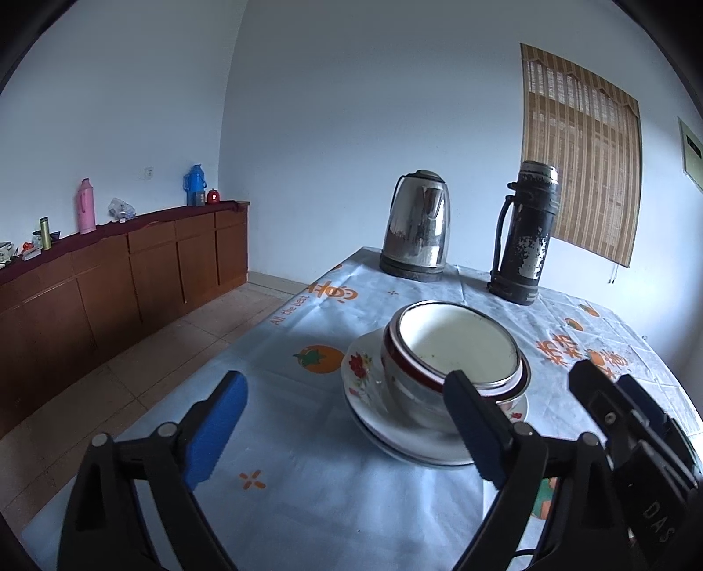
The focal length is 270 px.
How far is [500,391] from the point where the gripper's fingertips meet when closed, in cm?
11.0

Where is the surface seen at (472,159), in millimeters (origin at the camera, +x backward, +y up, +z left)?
(-1475, 947, -868)

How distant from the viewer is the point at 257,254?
94.64 inches

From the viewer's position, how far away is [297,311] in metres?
0.396

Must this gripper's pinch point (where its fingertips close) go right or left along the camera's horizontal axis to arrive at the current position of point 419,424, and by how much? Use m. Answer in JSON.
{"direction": "right", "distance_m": 0.056}

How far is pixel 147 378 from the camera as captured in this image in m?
1.191

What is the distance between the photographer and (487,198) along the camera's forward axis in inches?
60.53

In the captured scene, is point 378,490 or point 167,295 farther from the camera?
point 167,295

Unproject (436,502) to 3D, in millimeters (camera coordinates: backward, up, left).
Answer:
(-148, -149, -69)

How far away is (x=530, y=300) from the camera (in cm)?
52.1

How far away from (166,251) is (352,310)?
1.697 meters

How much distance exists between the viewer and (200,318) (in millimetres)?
1835

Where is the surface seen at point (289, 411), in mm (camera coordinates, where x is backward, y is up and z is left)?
(-224, -100, 49)

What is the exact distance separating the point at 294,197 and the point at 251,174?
1.664ft

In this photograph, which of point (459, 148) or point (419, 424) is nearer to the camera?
point (419, 424)

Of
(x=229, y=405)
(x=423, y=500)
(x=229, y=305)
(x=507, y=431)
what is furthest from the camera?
(x=229, y=305)

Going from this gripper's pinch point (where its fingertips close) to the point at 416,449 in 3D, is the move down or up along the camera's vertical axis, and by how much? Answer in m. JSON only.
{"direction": "down", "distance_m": 0.065}

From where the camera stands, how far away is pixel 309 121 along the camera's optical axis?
1.761m

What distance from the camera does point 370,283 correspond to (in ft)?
1.752

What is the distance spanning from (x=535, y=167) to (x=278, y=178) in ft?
6.617

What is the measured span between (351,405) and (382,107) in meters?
2.006

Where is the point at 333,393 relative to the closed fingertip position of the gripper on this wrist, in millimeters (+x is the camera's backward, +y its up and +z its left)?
(-122, -56, 10)

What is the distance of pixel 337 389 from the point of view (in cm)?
25.9

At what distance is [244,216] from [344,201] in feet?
3.107

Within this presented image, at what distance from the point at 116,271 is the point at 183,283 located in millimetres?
603

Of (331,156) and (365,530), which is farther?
(331,156)

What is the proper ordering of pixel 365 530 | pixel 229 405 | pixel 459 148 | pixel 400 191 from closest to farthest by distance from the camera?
pixel 229 405 < pixel 365 530 < pixel 400 191 < pixel 459 148
